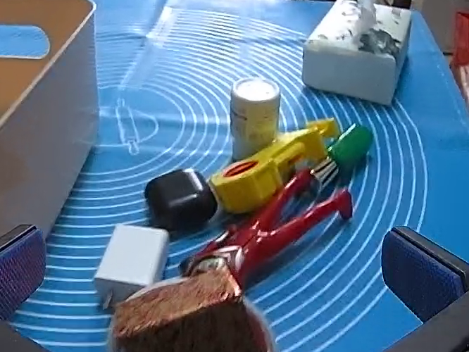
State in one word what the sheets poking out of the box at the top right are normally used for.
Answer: Wiping
Measured side to side, is the black case at pixel (179, 198) larger than 30 millimeters?
Answer: yes
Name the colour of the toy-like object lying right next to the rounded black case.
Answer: Yellow
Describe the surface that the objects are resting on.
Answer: The objects are on a blue surface printed with white curved lines.
Which is further into the scene, the object at pixel (348, 146) or the object at pixel (186, 327)?
Answer: The object at pixel (348, 146) is farther.
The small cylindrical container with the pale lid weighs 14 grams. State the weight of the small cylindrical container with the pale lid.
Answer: The small cylindrical container weighs 14 grams.
